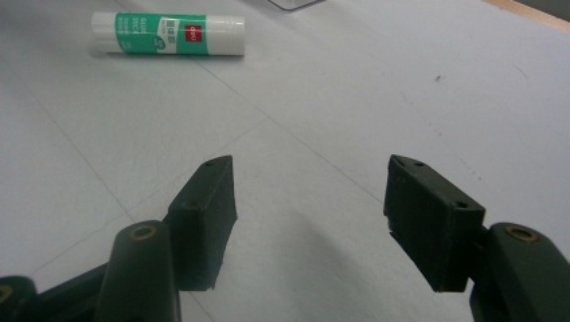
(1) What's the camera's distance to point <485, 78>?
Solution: 22.8 centimetres.
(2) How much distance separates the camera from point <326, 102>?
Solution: 19.3 centimetres.
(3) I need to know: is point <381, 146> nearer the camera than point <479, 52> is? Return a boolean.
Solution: True
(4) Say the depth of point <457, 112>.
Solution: 20.1 centimetres.
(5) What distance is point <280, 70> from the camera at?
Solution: 20.8 centimetres.
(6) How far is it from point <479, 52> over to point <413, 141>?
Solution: 13.9 centimetres.
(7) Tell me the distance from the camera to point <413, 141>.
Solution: 18.0 centimetres.
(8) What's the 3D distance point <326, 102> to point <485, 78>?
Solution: 13.9 centimetres.
